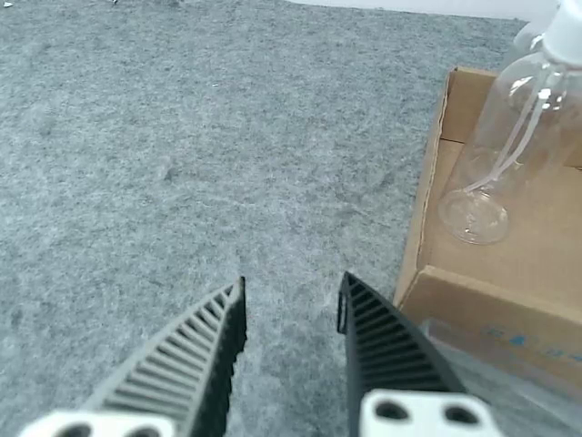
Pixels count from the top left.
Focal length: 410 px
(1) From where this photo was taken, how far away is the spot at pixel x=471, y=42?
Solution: Roughly 40.2 centimeters.
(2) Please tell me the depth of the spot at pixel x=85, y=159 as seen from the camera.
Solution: Roughly 29.4 centimeters.
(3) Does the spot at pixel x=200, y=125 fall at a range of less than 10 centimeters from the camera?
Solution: No.
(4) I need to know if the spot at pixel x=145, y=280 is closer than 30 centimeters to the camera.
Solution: Yes.
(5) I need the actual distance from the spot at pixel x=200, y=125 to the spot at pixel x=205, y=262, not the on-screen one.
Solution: Roughly 12.4 centimeters.
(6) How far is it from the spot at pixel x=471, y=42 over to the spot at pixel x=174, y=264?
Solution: Roughly 35.4 centimeters.
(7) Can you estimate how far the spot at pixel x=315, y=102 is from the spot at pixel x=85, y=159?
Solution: Roughly 17.9 centimeters.
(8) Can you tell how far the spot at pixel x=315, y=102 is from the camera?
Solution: Roughly 33.6 centimeters.
